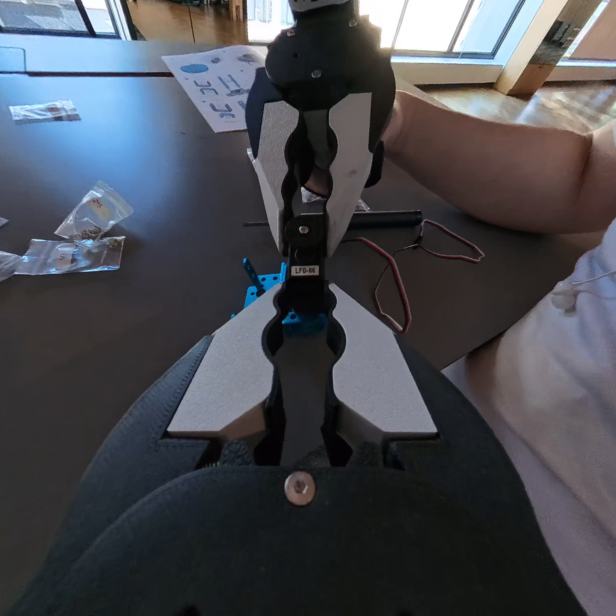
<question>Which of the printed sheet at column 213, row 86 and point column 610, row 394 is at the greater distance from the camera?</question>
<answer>the printed sheet at column 213, row 86</answer>
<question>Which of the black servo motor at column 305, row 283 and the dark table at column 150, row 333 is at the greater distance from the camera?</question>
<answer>the dark table</answer>
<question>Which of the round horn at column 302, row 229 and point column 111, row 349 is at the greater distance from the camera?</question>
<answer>point column 111, row 349</answer>
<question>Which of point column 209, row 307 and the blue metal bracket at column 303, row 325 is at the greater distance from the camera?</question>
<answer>point column 209, row 307</answer>
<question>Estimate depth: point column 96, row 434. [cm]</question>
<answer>approximately 14.5 cm</answer>
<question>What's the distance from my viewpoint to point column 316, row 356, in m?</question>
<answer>approximately 0.190 m</answer>
